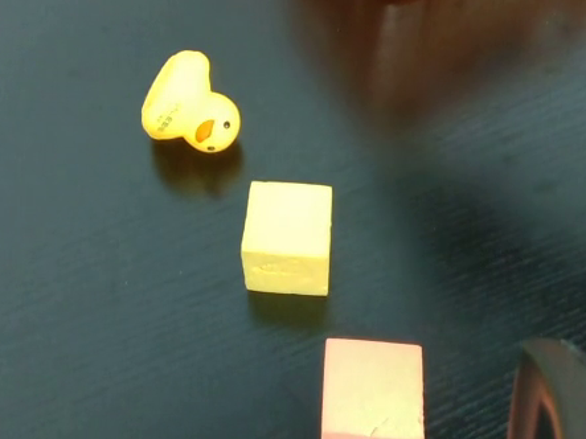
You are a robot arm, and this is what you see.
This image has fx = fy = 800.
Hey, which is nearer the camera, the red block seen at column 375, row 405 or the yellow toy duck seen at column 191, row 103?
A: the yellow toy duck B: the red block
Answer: B
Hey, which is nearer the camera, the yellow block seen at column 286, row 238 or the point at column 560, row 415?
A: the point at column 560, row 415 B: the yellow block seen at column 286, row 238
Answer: A
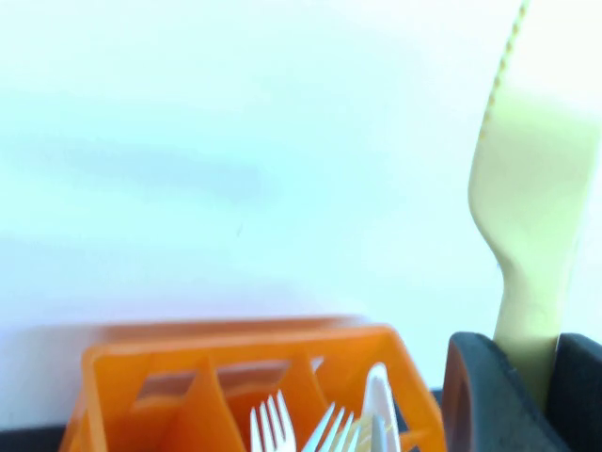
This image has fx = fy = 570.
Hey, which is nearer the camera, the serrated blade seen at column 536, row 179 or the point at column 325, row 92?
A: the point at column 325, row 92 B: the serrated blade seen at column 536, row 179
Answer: B
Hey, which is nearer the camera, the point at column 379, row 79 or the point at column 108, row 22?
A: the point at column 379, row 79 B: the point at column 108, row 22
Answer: B
